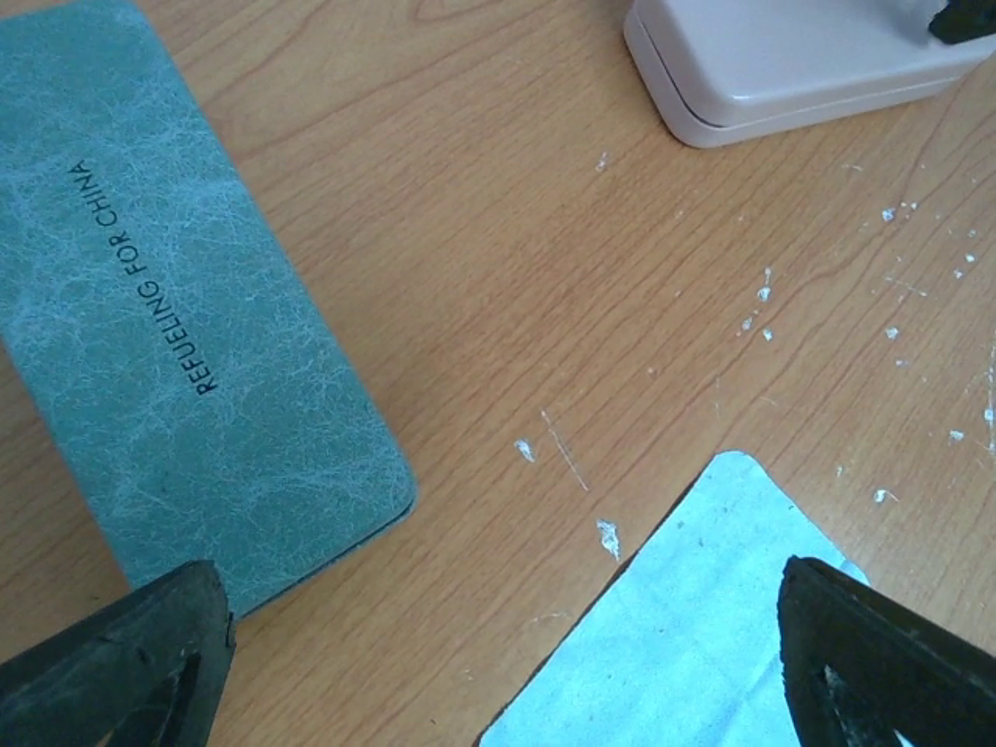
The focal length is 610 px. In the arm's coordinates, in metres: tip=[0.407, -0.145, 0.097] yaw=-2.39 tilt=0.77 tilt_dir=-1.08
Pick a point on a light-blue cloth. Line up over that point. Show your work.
Light-blue cloth: at (673, 662)
Spot straight below the gripper: (428, 585)
Error right in the image: about 0.076 m
Error up in the image: about -0.023 m
Image right, in the arm's axes = (cos(yaw), sin(yaw)) = (cos(-2.39), sin(-2.39)) = (-0.731, -0.683)
Image up, in the arm's axes = (-sin(yaw), cos(yaw)) = (0.683, -0.731)
Move = error right * image right + error up * image up = 0.076 * (-0.731, -0.683) + (-0.023) * (0.683, -0.731) = (-0.071, -0.035) m
Goal = tip + move = (0.407, -0.145) + (-0.071, -0.035) = (0.336, -0.180) m
Length of the move = sqrt((-0.071)^2 + (-0.035)^2) = 0.079 m
Already lined up (within 0.02 m)? 0.079 >= 0.02, so no
